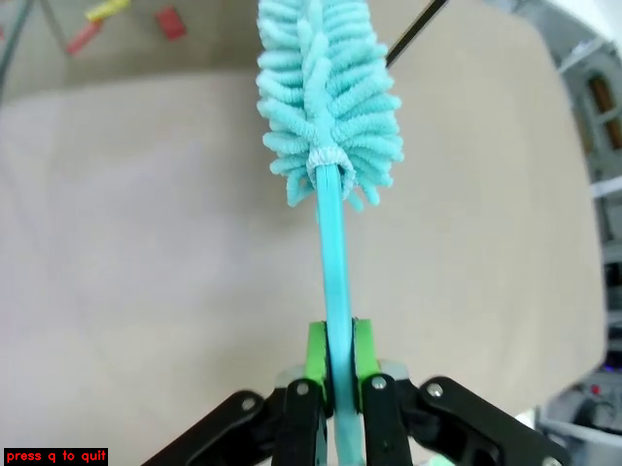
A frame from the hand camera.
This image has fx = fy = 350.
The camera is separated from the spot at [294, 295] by 295 millimeters.
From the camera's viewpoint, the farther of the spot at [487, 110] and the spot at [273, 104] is the spot at [487, 110].
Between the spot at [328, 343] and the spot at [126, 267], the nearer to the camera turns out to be the spot at [328, 343].
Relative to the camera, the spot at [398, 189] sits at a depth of 336 millimeters.
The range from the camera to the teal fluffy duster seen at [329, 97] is 140 millimeters.
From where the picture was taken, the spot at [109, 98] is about 265 millimeters away.
